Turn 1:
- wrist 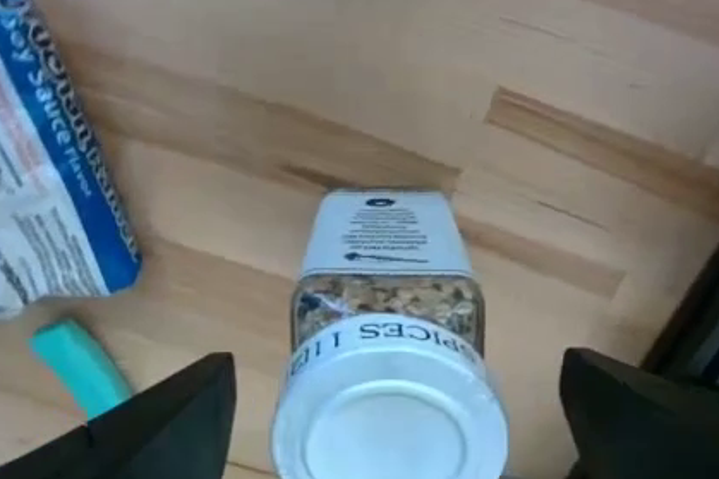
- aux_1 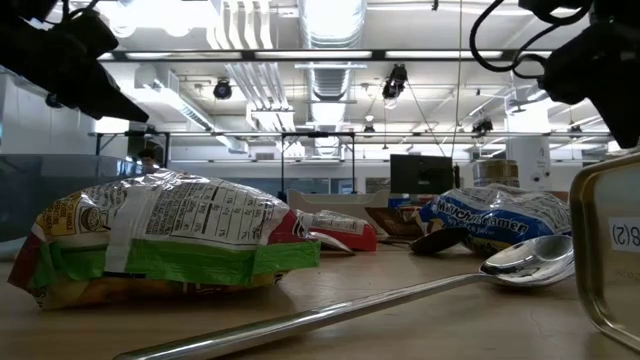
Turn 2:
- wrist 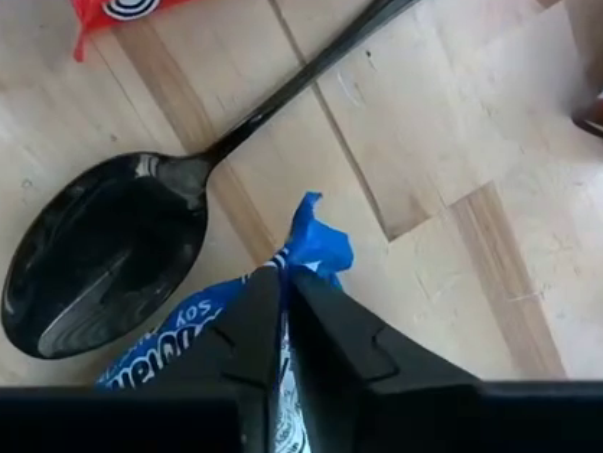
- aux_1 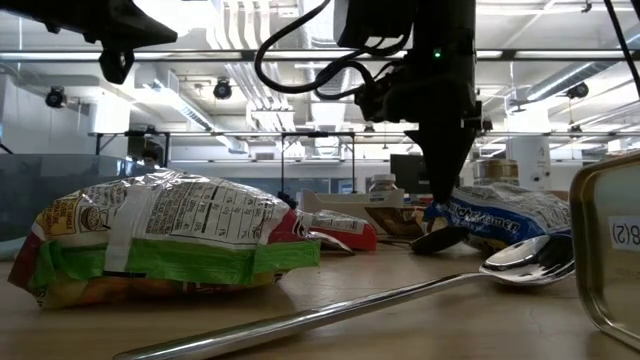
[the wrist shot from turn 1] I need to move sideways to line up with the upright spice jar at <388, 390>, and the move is 0.2 inches left.
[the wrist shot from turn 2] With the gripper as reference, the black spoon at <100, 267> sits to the left.
